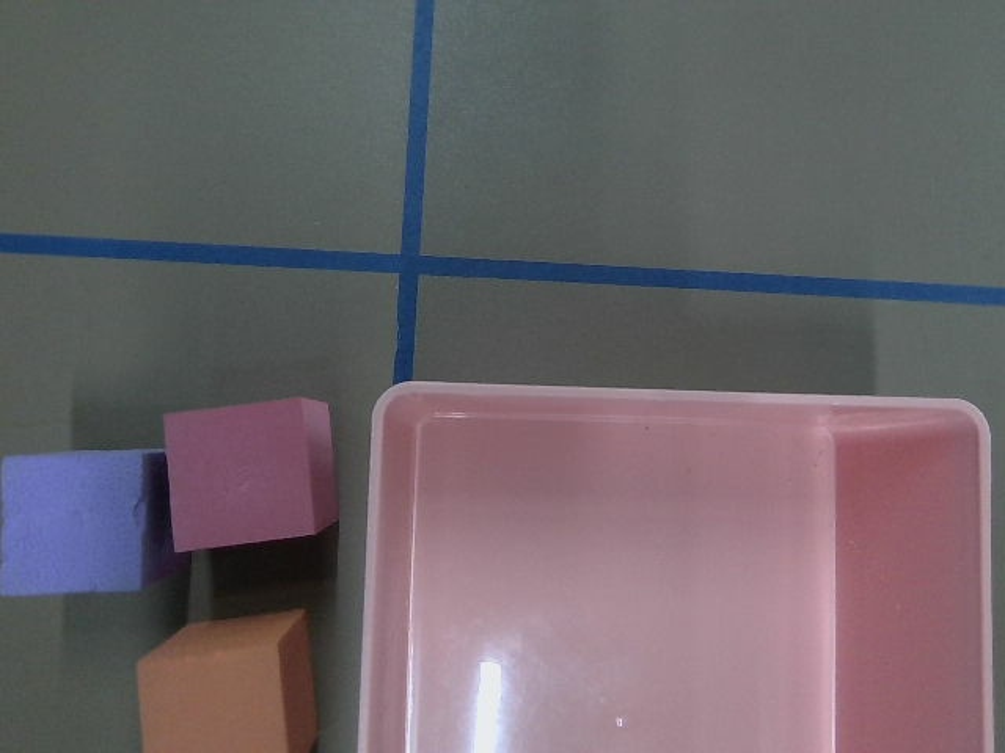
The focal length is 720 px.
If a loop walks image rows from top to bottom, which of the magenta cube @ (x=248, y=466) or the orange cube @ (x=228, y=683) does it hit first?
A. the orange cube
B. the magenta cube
B.
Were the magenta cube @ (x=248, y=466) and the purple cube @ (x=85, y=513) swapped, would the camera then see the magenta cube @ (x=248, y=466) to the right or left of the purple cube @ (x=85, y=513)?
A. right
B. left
B.
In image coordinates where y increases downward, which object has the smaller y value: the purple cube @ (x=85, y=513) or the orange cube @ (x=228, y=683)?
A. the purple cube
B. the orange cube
A.
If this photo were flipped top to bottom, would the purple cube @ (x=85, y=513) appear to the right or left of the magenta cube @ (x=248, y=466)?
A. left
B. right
A.
